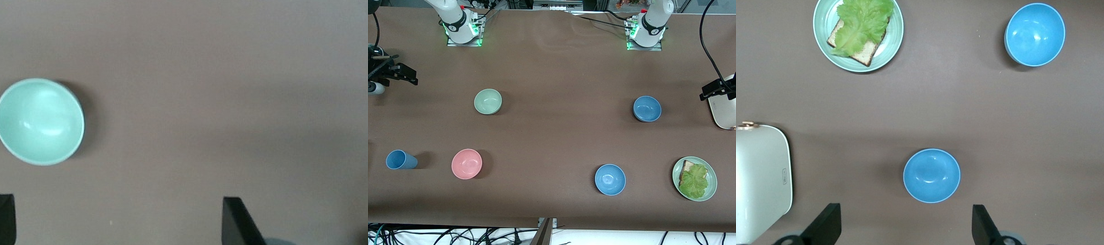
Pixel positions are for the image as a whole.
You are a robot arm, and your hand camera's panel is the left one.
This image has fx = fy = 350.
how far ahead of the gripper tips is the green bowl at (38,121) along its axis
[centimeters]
Around 40.9 cm
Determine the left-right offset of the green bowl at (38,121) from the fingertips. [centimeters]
16.0 cm to the left
